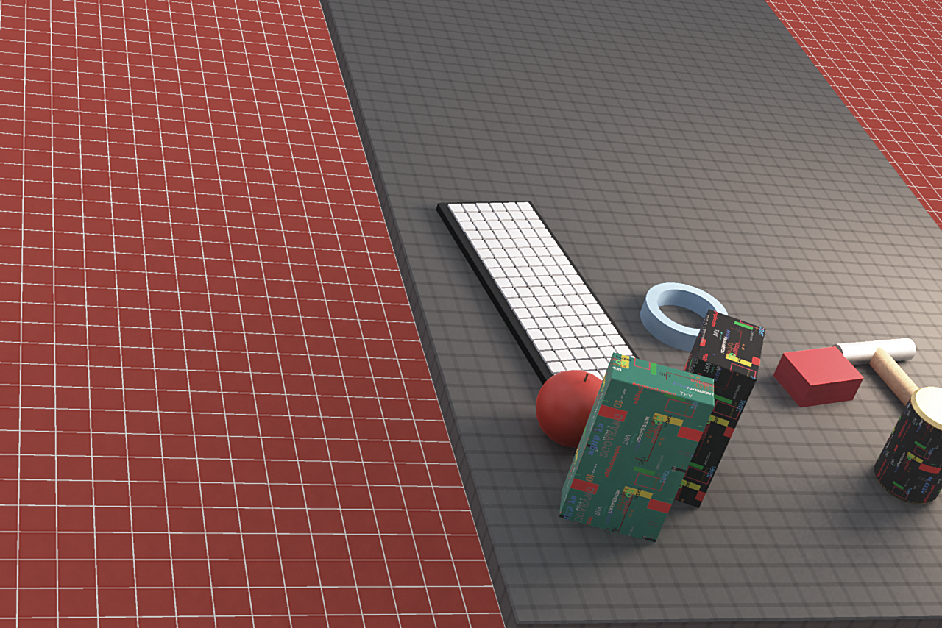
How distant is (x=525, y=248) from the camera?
6.053ft

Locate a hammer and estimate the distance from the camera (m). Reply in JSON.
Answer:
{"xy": [884, 362], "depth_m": 1.820}

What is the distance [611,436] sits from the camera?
1.44 metres

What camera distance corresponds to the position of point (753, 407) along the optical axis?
5.659 feet

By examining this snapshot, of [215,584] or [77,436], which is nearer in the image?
[215,584]

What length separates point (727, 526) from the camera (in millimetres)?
1553

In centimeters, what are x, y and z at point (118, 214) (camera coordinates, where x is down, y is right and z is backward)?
(-20.4, -72.2, -312.6)

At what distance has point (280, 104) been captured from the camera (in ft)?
11.91

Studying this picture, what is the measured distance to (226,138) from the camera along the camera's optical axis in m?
3.45

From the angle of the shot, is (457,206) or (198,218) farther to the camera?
(198,218)

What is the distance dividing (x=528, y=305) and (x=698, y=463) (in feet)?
1.03

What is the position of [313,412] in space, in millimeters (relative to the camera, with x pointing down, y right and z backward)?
(180, -286, -2781)

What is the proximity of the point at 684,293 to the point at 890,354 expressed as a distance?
0.852 feet

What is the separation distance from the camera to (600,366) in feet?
5.54

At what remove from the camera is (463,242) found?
72.07 inches

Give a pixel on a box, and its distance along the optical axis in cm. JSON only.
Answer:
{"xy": [636, 447], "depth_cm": 144.1}

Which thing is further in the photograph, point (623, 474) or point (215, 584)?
point (215, 584)

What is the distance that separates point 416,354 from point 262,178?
634 millimetres

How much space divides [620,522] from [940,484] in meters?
0.39
